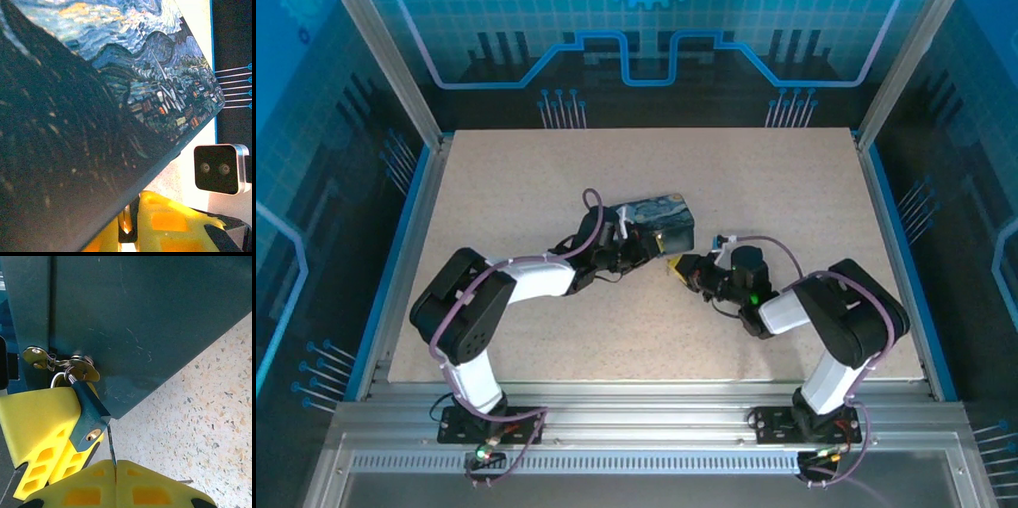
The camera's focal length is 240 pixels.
depth at the small padlock at (x=86, y=412)	10.7cm
the point at (x=81, y=347) / the small padlock at (x=86, y=412) distance	2.9cm
est. distance the point at (x=245, y=331) to the point at (x=196, y=364)	4.6cm
the point at (x=196, y=364) range from camera	17.1cm
measured depth of the point at (x=11, y=292)	7.9cm
the point at (x=245, y=331) depth (from camera)	13.0cm
the point at (x=81, y=347) depth value	10.5cm
